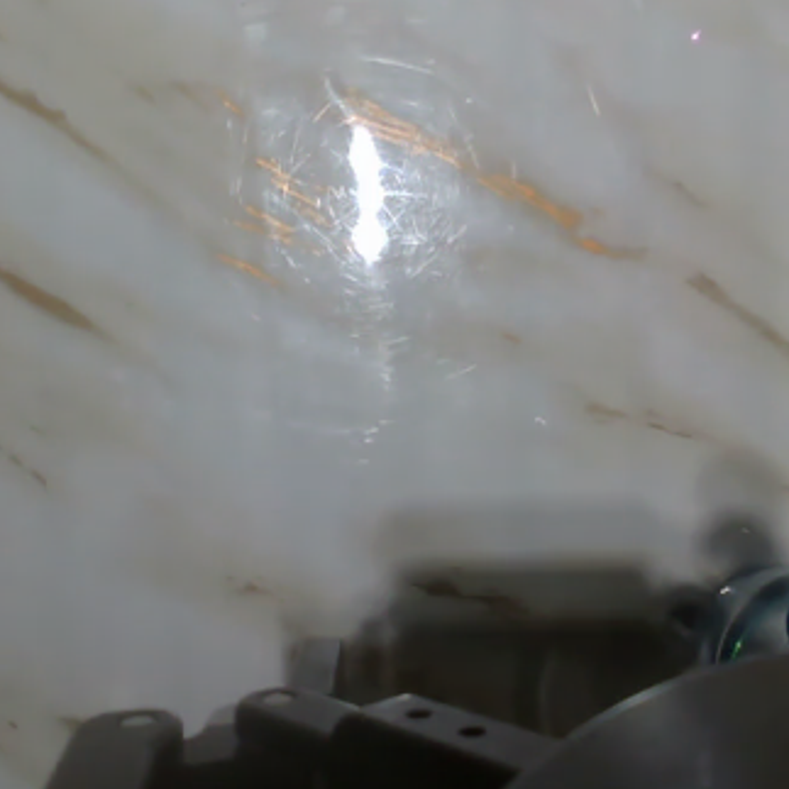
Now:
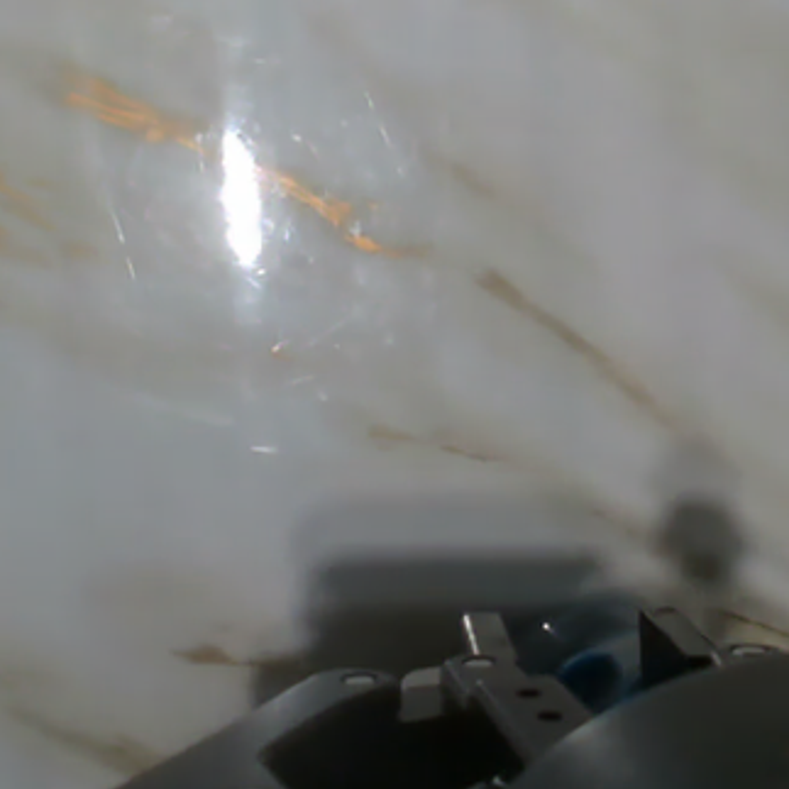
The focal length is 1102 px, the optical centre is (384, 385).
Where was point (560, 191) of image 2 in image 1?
[765, 206]
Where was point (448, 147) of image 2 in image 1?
[667, 165]
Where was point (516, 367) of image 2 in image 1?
[718, 358]
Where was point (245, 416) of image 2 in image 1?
[482, 389]
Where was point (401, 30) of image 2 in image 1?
[632, 63]
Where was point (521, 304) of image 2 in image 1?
[725, 302]
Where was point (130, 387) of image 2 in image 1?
[388, 360]
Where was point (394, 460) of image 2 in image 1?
[607, 433]
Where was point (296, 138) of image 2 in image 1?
[537, 154]
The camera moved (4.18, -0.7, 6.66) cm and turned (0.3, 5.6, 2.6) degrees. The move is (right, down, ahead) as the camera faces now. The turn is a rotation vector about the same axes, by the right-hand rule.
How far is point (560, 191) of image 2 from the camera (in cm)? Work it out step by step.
Same point in image 1: (765, 206)
Lens distortion: small
With the camera's turn undone = (765, 206) rotated by (-0.3, -5.6, -2.6) degrees = (640, 203)
Parallax in x = 640 - 560 = 80 px
Pixels from centre = 640 - 384 = 256 px
Depth = (focal length × move right - pixels from centre × move ahead) / parallax = (1102 × 4.18 - 256 × 6.66) / 80 = (4606.36 - 1704.96) / 80 = 2901.4 / 80 = 36.3 cm
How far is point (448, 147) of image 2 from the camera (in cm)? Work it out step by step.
Same point in image 1: (667, 165)
Lens distortion: small
With the camera's turn undone = (667, 165) rotated by (-0.3, -5.6, -2.6) degrees = (545, 165)
Parallax in x = 545 - 448 = 97 px
Pixels from centre = 545 - 384 = 161 px
Depth = (focal length × move right - pixels from centre × move ahead) / parallax = (1102 × 4.18 - 161 × 6.66) / 97 = (4606.36 - 1072.26) / 97 = 3534.1 / 97 = 36.4 cm
